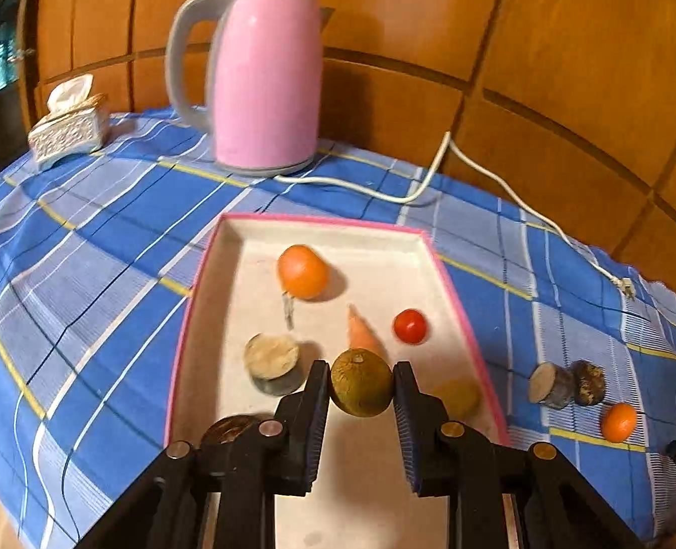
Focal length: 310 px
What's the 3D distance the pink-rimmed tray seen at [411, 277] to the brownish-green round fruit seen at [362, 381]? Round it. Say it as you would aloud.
nineteen centimetres
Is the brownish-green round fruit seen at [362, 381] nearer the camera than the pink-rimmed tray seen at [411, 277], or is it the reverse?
the brownish-green round fruit
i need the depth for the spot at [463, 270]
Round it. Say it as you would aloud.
thirty centimetres
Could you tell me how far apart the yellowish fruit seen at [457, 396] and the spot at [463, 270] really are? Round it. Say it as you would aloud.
sixteen centimetres
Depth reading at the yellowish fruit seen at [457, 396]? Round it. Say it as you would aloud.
seventeen centimetres
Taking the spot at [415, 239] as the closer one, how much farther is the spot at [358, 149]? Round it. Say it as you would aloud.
eighteen centimetres
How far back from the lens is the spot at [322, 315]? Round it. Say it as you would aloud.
twenty-three centimetres
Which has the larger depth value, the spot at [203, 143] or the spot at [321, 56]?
the spot at [203, 143]
